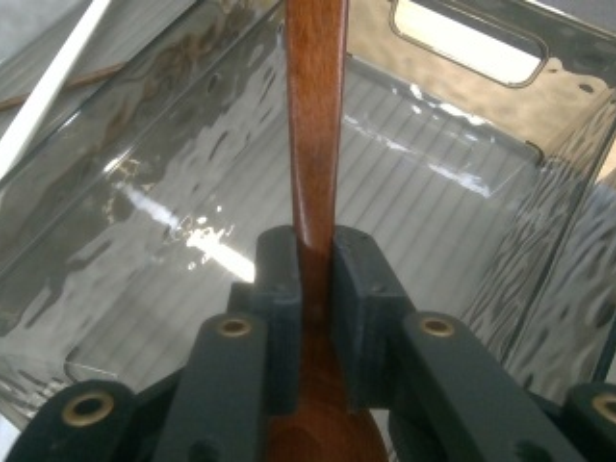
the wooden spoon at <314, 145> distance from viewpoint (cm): 8.2
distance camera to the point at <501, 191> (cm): 24.9
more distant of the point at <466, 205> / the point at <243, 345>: point at <466, 205>
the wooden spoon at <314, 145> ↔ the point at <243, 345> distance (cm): 4.0
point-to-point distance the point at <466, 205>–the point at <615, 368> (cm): 10.4
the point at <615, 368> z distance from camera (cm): 21.0
